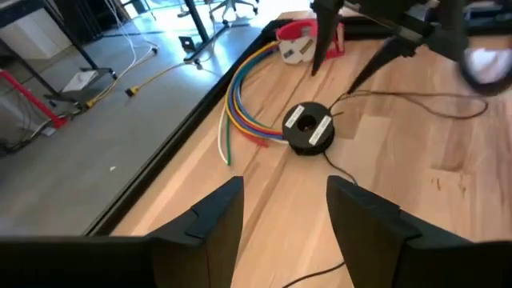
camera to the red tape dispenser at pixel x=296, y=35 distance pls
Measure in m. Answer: Looks like 0.540 metres.
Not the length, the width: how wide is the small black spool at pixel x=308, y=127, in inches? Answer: 2.6 inches
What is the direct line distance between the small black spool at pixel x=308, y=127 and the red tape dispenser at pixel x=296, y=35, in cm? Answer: Around 27.5 centimetres.
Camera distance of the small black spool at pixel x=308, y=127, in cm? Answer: It's 35.8 centimetres away.
